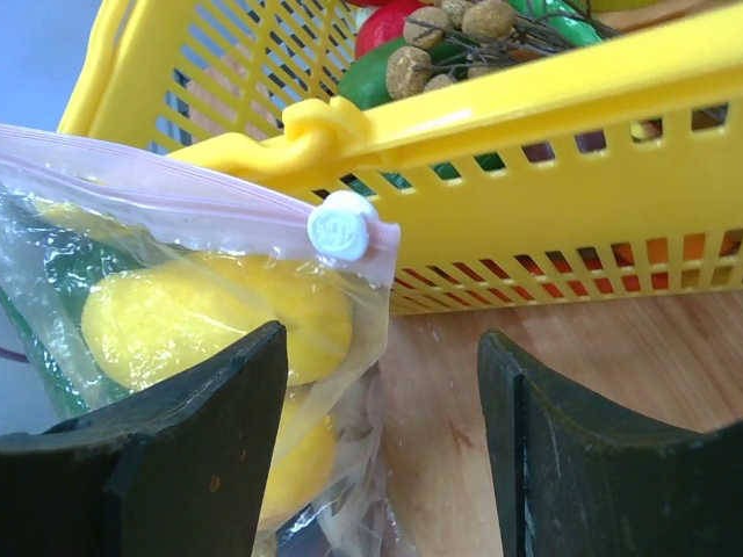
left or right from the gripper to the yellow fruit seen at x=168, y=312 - left
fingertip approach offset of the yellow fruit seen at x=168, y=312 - 22 millimeters
